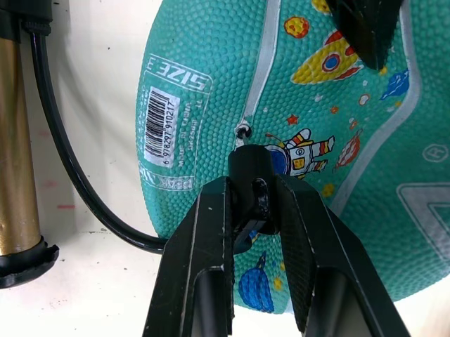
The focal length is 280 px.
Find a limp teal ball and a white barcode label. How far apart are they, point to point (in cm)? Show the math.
Limp teal ball: at (338, 133), depth ≈ 11.4 cm
White barcode label: at (173, 124), depth ≈ 10.9 cm
Offset across the image ≈ 6.8 cm
Depth offset = 11.4 − 10.9 = 0.5 cm
Total distance = √(offset across the image² + depth offset²) = √(6.8² + 0.5²) = 6.8 cm
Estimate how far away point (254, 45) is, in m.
0.096
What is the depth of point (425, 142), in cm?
8.5
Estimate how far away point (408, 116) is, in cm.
9.2
